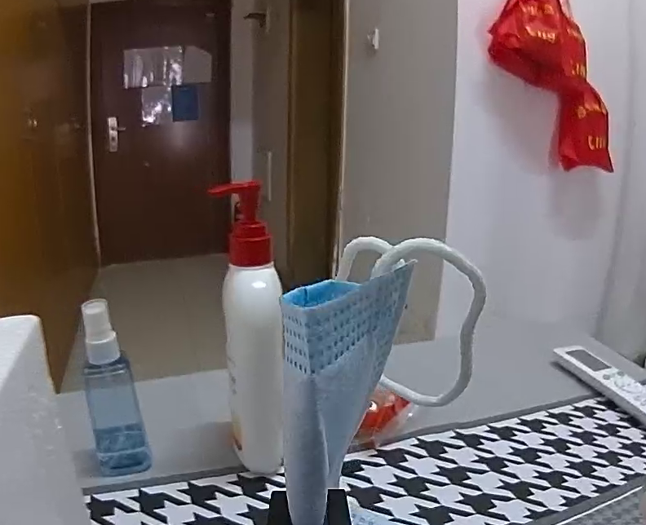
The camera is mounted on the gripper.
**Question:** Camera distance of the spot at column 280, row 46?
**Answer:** The spot at column 280, row 46 sits about 2.845 m away.

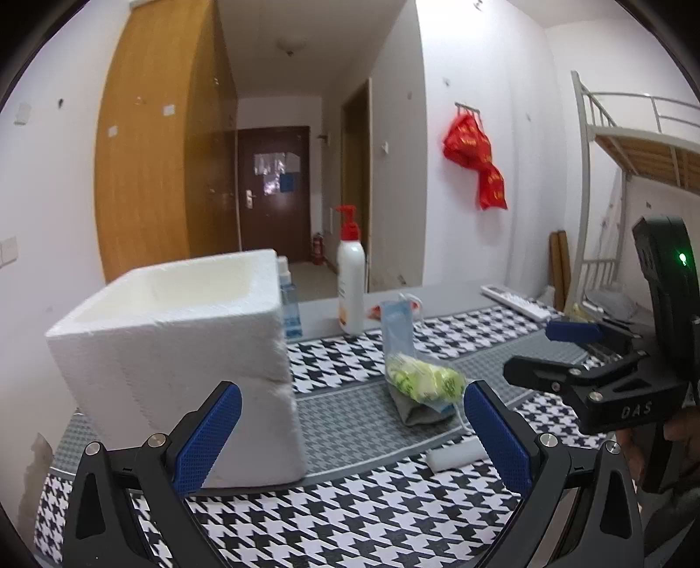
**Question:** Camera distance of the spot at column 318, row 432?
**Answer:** The spot at column 318, row 432 sits about 0.247 m away.

